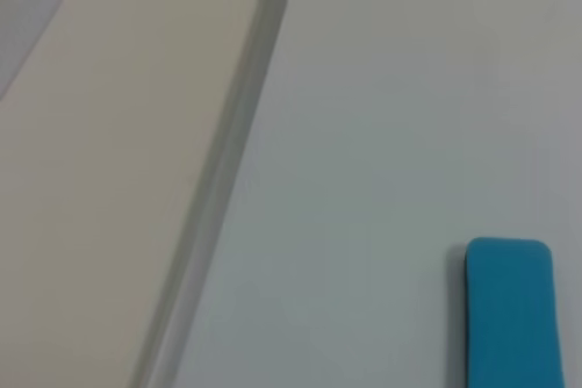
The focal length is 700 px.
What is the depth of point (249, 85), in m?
0.47
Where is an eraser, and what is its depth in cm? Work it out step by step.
Location: (511, 328)
Edge pixels: (466, 331), (558, 330)
Size in pixels = √((558 − 466)² + (331 − 330)²) = 92 px
Physical size ≈ 4.8 cm
Depth = focal length × physical size / size in pixels = 700 × 4.8 / 92 = 36.5 cm
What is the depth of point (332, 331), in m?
0.38
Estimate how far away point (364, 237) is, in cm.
41.2
